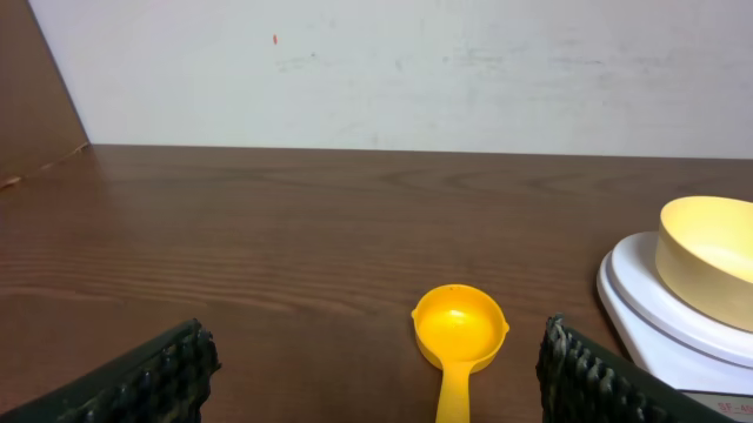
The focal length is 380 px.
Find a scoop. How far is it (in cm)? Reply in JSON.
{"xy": [461, 327], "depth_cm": 29.4}
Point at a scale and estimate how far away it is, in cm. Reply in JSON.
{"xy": [691, 350], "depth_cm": 25.9}
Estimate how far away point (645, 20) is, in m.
0.498
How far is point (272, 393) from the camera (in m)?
0.261
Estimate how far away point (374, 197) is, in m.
0.487
